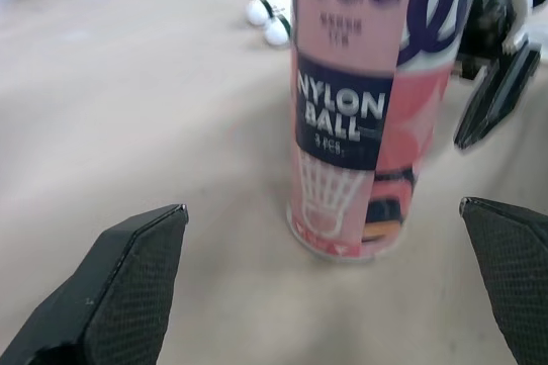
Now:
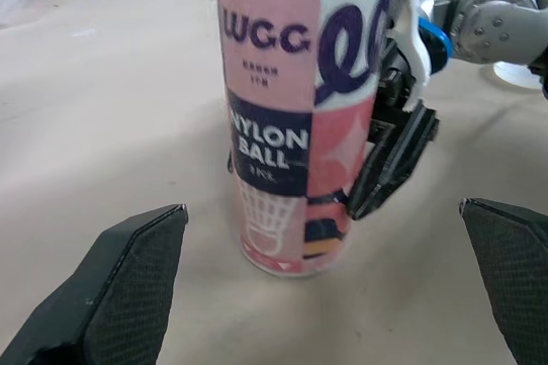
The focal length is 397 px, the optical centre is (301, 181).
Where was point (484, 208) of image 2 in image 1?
on the gripper
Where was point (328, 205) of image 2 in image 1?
moved
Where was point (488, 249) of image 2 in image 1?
on the gripper
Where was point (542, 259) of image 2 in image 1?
on the gripper
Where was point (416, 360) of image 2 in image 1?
out of view
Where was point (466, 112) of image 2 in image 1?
hidden
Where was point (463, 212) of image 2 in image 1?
on the gripper
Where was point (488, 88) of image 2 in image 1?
hidden
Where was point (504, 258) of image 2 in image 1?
on the gripper
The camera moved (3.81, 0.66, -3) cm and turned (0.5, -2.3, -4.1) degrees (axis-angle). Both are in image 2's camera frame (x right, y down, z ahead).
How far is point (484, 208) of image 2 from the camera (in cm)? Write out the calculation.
Same point in image 1: it moves with the camera, so can't triangulate
Estimated depth ≈ 9.2 cm
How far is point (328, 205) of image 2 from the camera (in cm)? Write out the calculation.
Same point in image 1: it moved, so can't triangulate
Estimated depth ≈ 17.0 cm
